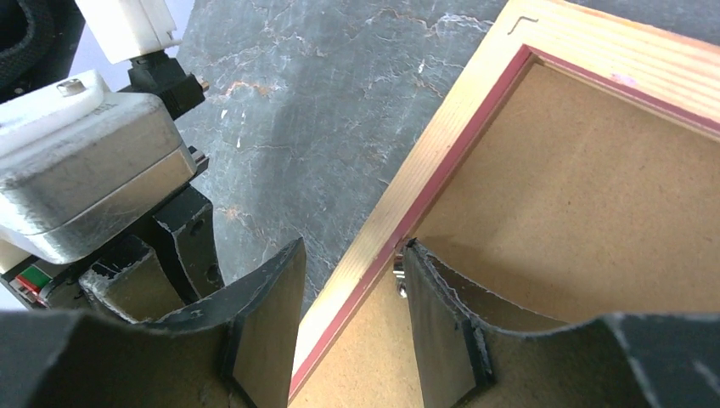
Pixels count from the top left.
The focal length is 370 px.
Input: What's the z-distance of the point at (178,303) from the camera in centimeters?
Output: The camera is 16 centimetres from the point at (178,303).
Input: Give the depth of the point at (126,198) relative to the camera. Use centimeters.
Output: Its depth is about 9 centimetres.
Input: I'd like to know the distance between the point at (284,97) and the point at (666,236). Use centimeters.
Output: They're about 22 centimetres apart.
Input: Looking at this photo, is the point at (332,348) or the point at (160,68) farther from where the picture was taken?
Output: That would be the point at (332,348).
